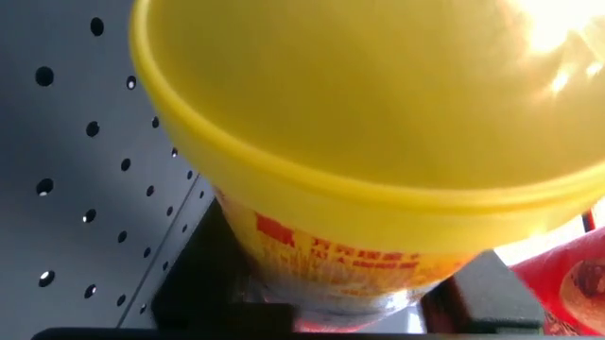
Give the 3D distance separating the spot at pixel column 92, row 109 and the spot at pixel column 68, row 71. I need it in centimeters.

1.6 centimeters

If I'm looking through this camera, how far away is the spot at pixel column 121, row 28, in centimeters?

11.7 centimeters

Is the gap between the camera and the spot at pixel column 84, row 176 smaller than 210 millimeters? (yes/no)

yes

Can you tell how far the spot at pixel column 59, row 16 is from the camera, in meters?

0.094 meters

